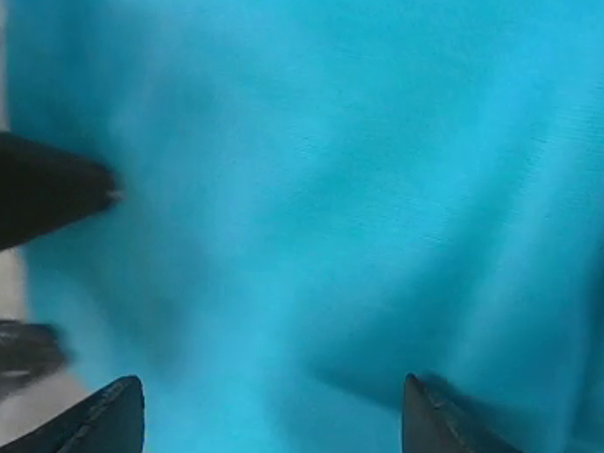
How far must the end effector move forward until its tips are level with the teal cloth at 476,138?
Approx. 0.027 m.
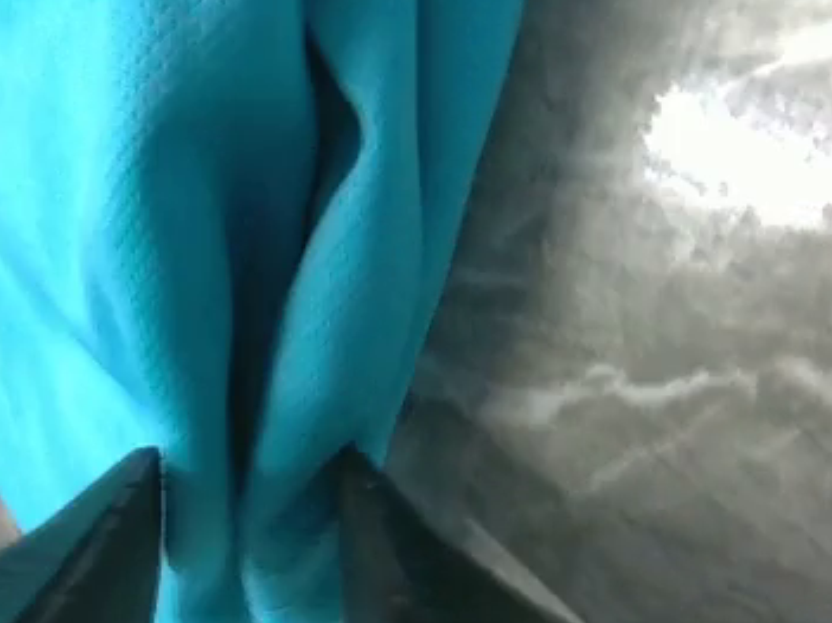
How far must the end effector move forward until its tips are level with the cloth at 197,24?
Approx. 0.011 m.
